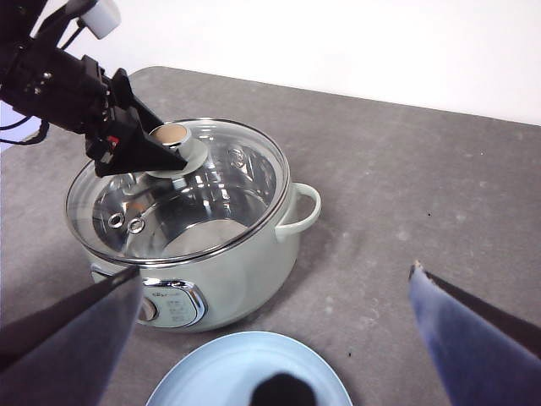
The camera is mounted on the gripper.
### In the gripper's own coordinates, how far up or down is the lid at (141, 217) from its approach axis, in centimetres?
The gripper should go 11.8 centimetres down.

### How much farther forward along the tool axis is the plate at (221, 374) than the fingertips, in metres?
0.185 metres more.

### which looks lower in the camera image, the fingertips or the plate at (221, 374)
The plate at (221, 374) is lower in the camera image.

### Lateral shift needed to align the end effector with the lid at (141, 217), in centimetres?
Roughly 16.8 centimetres left.

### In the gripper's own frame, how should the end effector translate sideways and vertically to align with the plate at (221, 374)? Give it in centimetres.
Go 5.7 centimetres left and 23.2 centimetres down.

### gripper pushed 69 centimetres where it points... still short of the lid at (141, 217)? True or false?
False

